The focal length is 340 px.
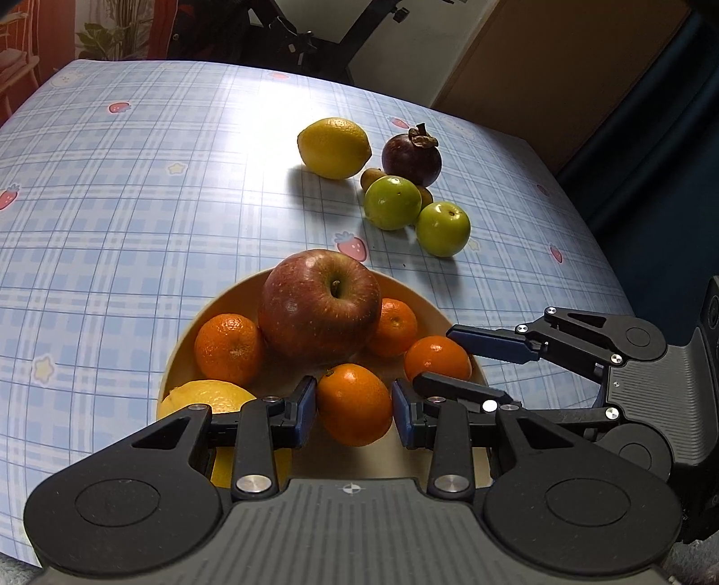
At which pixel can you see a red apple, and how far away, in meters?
(320, 303), 0.153 meters

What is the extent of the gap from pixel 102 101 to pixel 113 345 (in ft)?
0.997

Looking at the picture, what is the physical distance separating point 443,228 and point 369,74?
3.895 feet

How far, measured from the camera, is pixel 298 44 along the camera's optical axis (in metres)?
0.639

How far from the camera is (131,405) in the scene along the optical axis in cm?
15.0

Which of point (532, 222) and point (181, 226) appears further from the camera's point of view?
point (532, 222)

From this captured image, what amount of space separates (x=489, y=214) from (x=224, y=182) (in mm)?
283

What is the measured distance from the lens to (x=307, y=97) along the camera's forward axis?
35.9 centimetres

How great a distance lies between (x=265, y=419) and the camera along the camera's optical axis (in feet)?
0.303

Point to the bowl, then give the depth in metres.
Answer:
[179, 355], 0.149 metres

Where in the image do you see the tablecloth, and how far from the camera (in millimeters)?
[112,202], 201 millimeters

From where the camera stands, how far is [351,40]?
0.743m

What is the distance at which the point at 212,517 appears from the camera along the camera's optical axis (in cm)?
4.8

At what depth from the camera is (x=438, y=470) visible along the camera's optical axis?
6.4cm

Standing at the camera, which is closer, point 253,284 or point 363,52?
point 253,284

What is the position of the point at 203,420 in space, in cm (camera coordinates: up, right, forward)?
(-3.3, -4.3, 8.6)

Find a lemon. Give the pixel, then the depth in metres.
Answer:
(335,148), 0.252 metres

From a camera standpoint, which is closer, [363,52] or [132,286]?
[132,286]

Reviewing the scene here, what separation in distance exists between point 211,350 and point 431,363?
11.7 centimetres

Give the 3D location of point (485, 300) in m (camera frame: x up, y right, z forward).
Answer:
(0.005, 0.118, 0.283)

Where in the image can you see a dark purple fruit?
(411, 155)

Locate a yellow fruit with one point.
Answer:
(207,398)

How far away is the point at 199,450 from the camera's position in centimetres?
7.5
